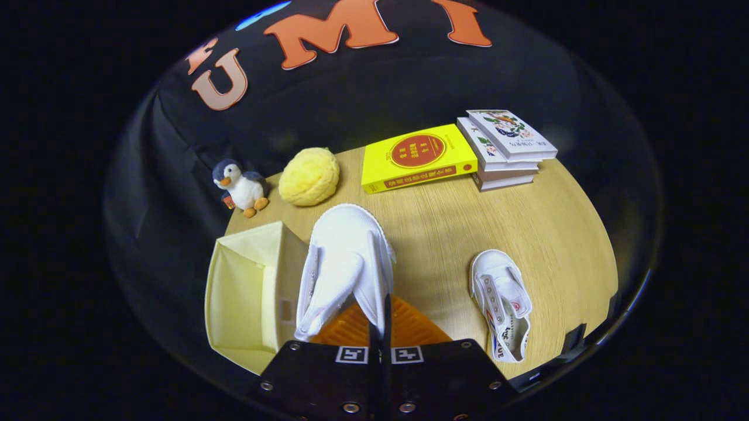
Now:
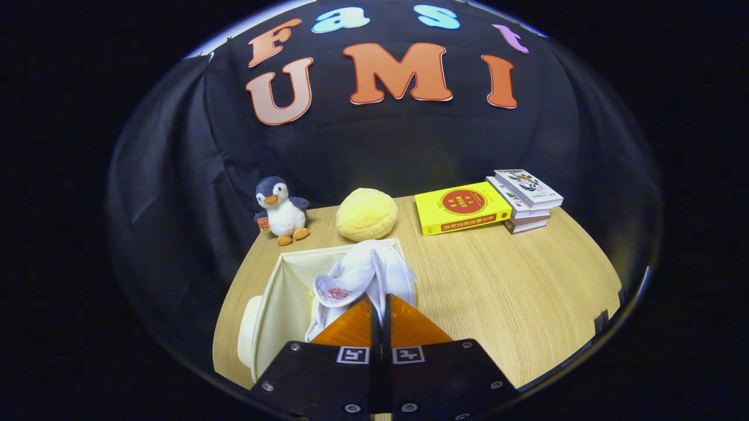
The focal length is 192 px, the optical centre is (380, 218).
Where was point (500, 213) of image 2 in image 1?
[461, 165]
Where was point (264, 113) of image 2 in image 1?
[213, 102]
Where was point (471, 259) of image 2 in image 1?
[415, 224]
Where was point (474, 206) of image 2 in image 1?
[427, 156]
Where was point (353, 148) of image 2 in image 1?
[300, 109]
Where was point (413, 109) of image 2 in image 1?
[354, 58]
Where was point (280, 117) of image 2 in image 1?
[227, 101]
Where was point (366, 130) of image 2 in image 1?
[307, 88]
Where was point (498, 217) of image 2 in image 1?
[460, 170]
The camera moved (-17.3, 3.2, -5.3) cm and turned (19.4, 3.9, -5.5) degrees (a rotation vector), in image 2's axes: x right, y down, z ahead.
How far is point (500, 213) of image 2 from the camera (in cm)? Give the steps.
Same point in image 1: (461, 165)
Lens distortion: too large to triangulate
Estimated depth ≈ 44.2 cm
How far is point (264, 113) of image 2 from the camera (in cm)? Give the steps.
Same point in image 1: (213, 102)
Lens distortion: too large to triangulate
Estimated depth ≈ 52.6 cm
